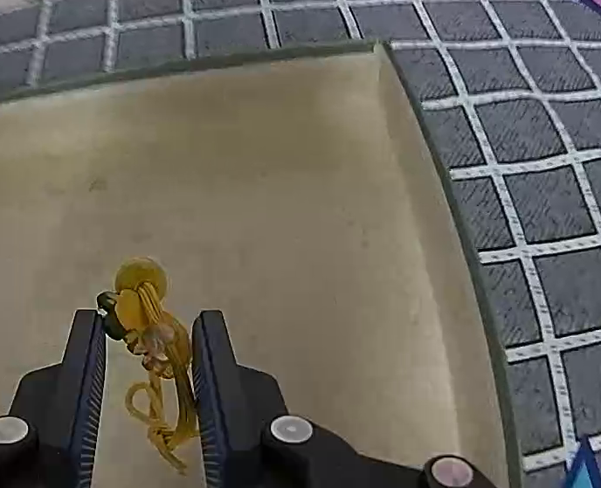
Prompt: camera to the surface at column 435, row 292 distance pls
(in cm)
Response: 19.3 centimeters

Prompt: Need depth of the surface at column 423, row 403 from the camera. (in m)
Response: 0.174 meters

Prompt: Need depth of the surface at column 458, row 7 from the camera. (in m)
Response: 0.277 meters

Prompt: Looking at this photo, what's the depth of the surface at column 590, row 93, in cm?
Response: 24.6 centimeters

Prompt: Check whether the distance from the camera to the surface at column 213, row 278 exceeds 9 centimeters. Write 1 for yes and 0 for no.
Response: 1

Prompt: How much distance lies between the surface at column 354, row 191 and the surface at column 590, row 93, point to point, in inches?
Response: 5.9 inches

